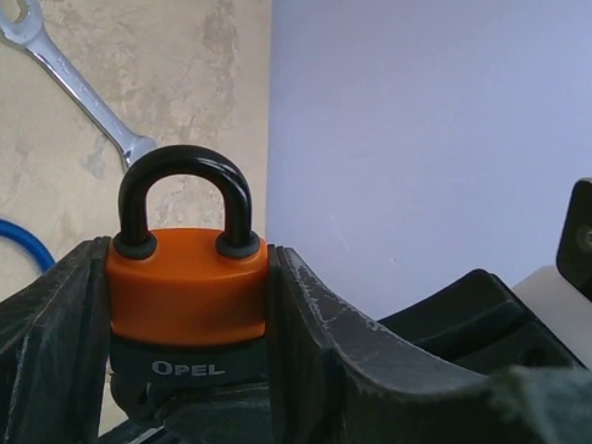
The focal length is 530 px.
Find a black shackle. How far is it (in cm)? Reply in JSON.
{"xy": [173, 160], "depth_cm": 11.7}
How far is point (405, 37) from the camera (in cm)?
71.6
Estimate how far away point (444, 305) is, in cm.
18.7
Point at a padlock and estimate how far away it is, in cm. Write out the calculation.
Pixel: (187, 275)
Opposite edges: (187, 145), (187, 386)
Size in the image = 386 - 145 = 241 px
Physical size ≈ 6.0 cm
Depth = focal length * physical size / size in the image = 530 * 6.0 / 241 = 13.2 cm
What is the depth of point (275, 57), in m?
0.810
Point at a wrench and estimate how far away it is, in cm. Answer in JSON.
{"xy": [22, 34], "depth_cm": 37.6}
